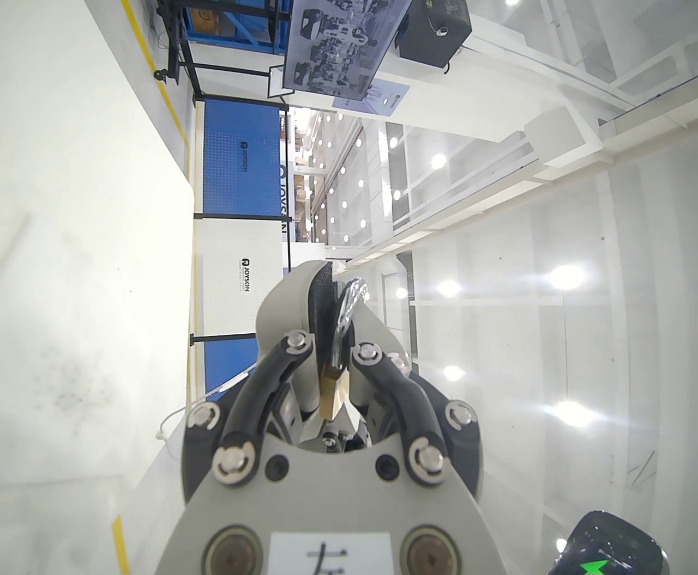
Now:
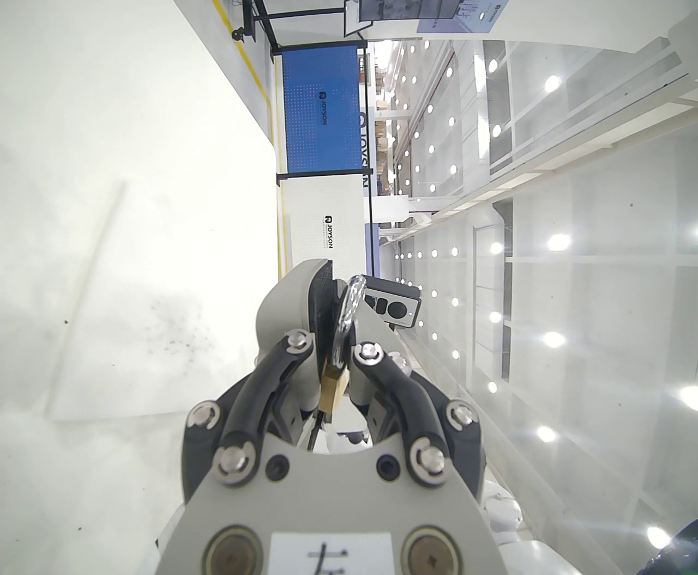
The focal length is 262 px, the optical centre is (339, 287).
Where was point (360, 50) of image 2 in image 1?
[281, 111]
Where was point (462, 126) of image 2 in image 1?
[369, 188]
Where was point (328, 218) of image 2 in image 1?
[245, 260]
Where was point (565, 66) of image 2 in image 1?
[447, 148]
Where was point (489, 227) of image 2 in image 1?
[395, 274]
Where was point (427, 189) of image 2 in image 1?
[341, 239]
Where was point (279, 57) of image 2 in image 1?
[201, 103]
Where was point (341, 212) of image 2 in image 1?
[259, 255]
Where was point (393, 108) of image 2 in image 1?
[311, 165]
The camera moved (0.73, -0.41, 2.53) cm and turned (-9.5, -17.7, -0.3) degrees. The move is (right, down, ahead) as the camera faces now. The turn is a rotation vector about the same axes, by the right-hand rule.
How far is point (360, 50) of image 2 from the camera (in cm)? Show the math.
Same point in image 1: (281, 111)
Lens distortion: too large to triangulate
Depth by eye: about 292.0 cm
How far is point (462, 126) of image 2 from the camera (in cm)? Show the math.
Same point in image 1: (369, 188)
Lens distortion: small
Corrected for the turn = (369, 188) rotated by (9.5, 17.7, 0.3) degrees = (465, 122)
Parallax in y = 122 - 126 = -4 px, too small to triangulate
Depth by eye: about 511.4 cm
